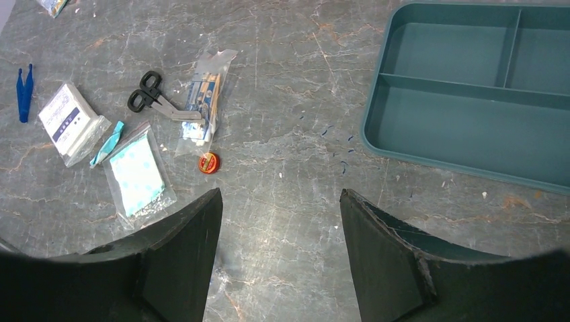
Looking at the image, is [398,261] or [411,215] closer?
[398,261]

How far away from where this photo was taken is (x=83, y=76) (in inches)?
17.76

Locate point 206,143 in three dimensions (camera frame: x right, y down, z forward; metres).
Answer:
(-0.094, -0.022, 0.353)

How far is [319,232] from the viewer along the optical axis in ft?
0.952

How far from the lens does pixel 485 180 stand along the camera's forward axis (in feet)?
0.836

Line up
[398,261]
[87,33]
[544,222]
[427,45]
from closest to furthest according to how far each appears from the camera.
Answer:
[398,261]
[544,222]
[427,45]
[87,33]

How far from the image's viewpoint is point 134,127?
0.395 m

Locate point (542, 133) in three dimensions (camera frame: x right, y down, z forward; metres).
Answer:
(0.223, -0.025, 0.247)

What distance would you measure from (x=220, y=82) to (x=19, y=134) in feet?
1.226

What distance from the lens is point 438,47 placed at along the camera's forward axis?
28.9 centimetres

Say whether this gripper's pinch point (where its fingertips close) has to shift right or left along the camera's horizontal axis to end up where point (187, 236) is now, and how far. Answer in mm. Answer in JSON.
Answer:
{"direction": "left", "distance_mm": 30}

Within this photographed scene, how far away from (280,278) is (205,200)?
0.660ft

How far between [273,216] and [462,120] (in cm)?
20.6

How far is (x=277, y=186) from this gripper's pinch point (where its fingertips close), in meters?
0.165

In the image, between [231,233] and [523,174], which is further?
[231,233]

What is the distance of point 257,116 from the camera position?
0.339m

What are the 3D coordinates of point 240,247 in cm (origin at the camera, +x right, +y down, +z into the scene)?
(-4.6, 9.3, 31.3)

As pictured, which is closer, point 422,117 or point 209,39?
point 422,117

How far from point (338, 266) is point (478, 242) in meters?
0.123

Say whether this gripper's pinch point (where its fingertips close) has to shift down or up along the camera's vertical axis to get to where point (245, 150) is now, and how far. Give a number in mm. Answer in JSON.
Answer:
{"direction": "up", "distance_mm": 30}

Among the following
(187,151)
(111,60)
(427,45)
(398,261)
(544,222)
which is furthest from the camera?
(111,60)

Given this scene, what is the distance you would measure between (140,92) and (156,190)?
0.144 metres

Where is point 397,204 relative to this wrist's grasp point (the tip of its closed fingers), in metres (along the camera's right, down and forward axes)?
(0.109, 0.023, 0.123)

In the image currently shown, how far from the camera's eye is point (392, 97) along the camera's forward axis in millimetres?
294

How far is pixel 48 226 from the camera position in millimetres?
410

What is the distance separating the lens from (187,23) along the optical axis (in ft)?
1.321

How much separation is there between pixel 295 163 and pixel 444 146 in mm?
145
